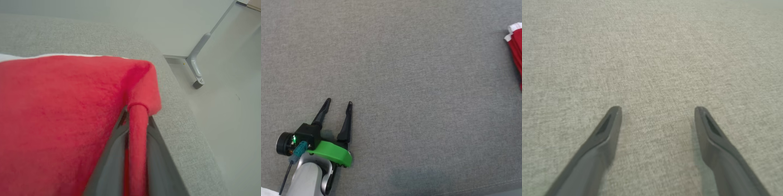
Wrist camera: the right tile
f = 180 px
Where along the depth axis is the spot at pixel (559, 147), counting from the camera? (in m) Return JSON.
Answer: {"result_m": 0.086}
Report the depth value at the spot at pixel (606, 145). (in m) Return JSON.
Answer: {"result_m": 0.080}
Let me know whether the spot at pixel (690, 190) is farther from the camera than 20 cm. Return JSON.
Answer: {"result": false}
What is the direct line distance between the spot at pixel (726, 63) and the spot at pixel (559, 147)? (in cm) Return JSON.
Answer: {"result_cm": 13.6}
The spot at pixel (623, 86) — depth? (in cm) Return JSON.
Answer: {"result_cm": 11.7}
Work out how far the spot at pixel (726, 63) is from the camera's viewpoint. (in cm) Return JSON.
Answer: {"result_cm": 15.3}
